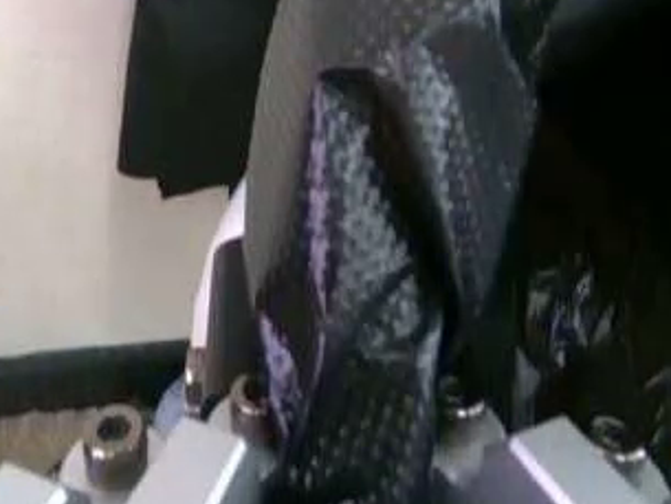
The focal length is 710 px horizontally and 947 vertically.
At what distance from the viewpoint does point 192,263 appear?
46.9cm

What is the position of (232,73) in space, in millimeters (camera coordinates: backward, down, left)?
(-324, -61, 48)

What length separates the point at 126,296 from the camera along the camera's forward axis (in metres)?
0.467

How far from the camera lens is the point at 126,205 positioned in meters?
0.422

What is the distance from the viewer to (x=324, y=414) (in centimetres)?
8.8

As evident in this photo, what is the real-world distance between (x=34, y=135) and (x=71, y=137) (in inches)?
0.79

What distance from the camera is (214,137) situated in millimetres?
343

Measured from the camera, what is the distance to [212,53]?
31.4 centimetres

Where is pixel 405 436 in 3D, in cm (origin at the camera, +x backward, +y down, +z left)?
(-8.8, 1.7, -0.8)

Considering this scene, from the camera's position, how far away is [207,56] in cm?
31.5

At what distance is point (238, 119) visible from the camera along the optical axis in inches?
13.58

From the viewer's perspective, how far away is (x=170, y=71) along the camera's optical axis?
12.37 inches

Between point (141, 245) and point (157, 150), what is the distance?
0.391 ft

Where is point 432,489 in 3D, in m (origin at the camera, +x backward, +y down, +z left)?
(-0.096, 0.023, -0.012)
